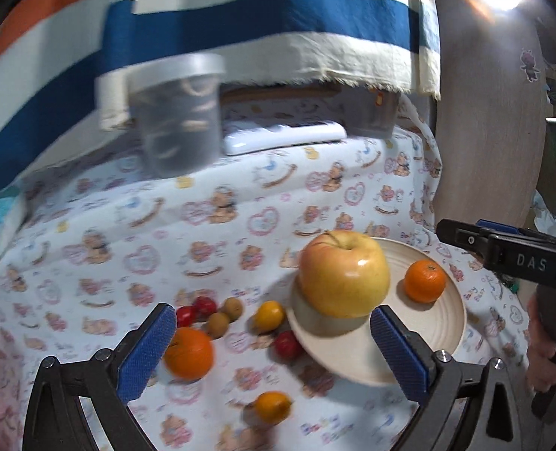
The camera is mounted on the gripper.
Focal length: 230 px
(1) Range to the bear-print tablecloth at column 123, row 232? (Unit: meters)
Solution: 0.175
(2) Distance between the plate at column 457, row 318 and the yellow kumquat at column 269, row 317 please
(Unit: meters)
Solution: 0.198
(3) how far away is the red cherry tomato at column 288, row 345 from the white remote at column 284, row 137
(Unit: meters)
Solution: 0.203
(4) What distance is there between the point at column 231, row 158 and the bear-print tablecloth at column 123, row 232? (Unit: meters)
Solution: 0.127
